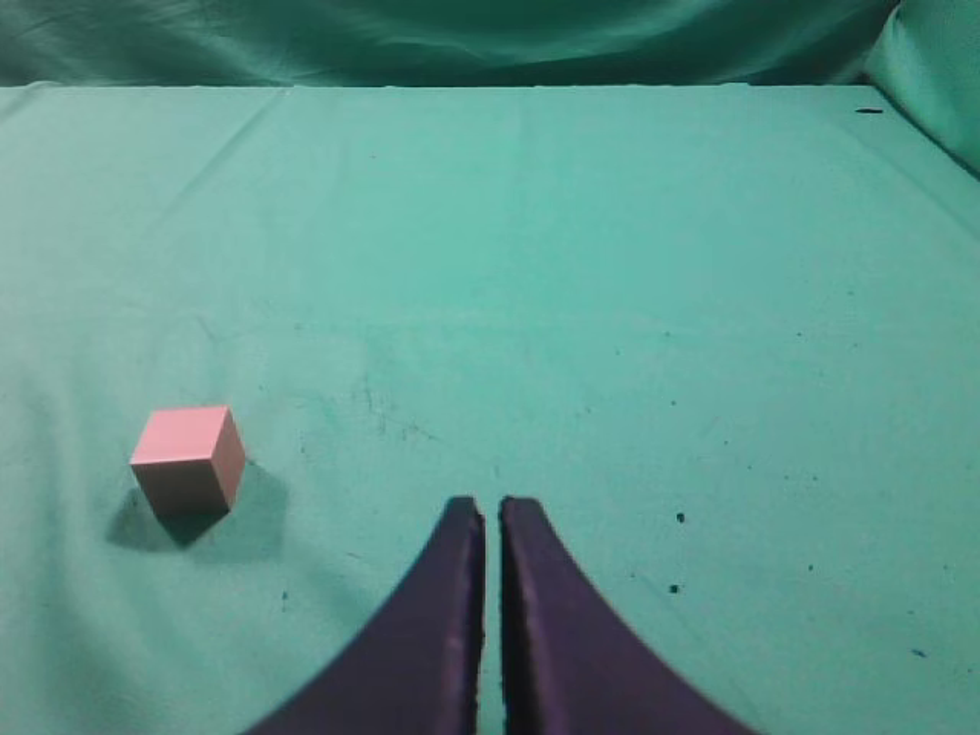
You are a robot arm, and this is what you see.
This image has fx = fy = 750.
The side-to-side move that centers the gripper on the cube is 10.8 centimetres to the left.
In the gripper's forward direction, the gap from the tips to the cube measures 14.0 centimetres.
